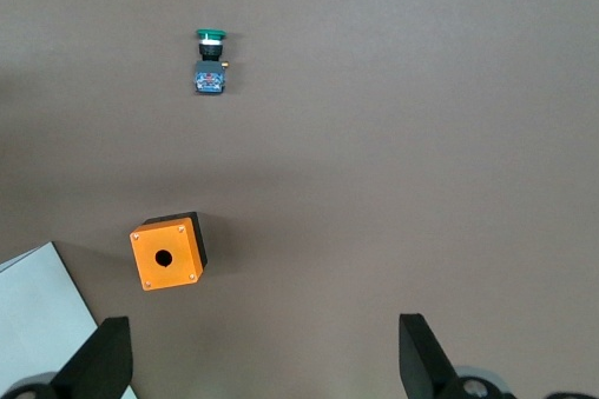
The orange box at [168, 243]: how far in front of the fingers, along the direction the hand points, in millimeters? Approximately 398 millimeters.
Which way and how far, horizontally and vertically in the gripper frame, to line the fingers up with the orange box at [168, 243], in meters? You'd move 0.144 meters to the left and 0.094 meters down.
